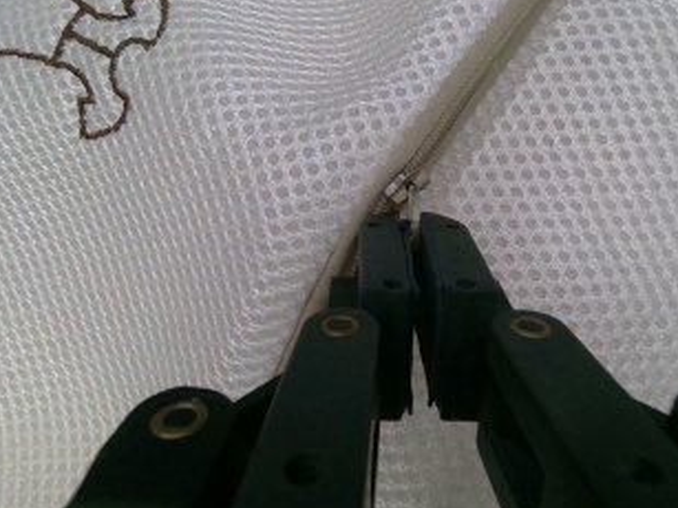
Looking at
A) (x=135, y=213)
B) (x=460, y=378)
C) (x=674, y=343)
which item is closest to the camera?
(x=460, y=378)

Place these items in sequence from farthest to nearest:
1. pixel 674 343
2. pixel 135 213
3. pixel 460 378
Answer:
pixel 135 213 > pixel 674 343 > pixel 460 378

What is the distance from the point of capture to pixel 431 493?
0.122 meters

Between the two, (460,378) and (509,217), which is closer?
(460,378)

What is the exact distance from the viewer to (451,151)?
12.0 cm

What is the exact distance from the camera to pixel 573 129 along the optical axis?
0.120 metres

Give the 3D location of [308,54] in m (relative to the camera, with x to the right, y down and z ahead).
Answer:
(-0.009, -0.057, 0.138)

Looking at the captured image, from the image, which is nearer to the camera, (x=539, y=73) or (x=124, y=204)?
(x=539, y=73)

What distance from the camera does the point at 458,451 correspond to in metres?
0.120

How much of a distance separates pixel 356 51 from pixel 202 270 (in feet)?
0.239

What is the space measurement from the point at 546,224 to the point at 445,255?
0.048 meters

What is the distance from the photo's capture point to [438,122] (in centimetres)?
11.5

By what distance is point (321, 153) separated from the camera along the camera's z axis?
0.119m

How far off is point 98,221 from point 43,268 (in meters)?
0.024

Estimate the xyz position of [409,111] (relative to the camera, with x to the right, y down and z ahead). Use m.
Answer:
(0.017, -0.034, 0.113)

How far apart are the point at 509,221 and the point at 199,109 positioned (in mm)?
90

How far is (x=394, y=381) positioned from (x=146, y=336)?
86 mm

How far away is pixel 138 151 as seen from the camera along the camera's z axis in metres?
0.145

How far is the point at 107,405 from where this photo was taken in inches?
5.37

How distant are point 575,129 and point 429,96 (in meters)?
0.041

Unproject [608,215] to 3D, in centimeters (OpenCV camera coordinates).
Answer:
(6.8, -1.0, 11.5)

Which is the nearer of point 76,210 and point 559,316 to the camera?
point 559,316

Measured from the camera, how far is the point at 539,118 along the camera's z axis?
0.121 m
